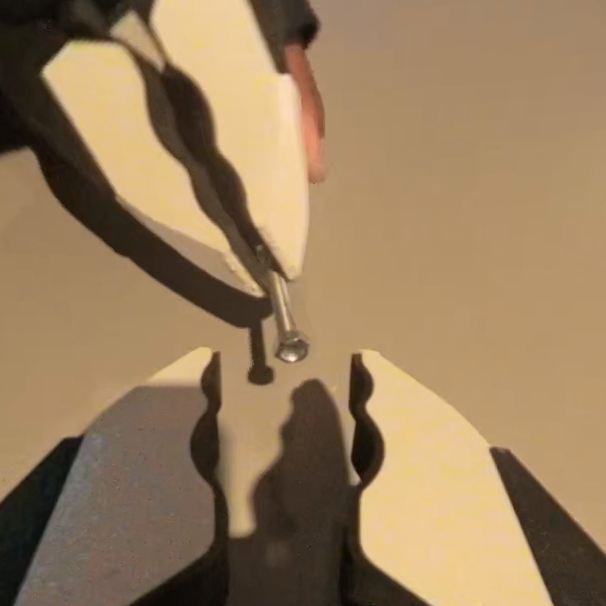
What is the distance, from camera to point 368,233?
0.236 m

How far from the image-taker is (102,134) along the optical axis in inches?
6.13

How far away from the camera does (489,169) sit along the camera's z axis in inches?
10.61

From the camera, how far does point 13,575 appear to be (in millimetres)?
59

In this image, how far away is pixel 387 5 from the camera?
0.324 metres

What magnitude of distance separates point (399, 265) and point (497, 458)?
150mm

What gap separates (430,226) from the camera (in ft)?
0.801

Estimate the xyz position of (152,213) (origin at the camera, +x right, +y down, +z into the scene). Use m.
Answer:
(-0.047, -0.026, 0.156)

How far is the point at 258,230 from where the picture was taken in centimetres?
15.1

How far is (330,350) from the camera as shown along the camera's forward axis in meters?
0.202

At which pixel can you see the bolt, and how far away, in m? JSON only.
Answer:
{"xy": [282, 314], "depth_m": 0.149}

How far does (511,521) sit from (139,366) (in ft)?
0.486

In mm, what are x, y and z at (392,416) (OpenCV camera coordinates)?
(18, 23, 95)
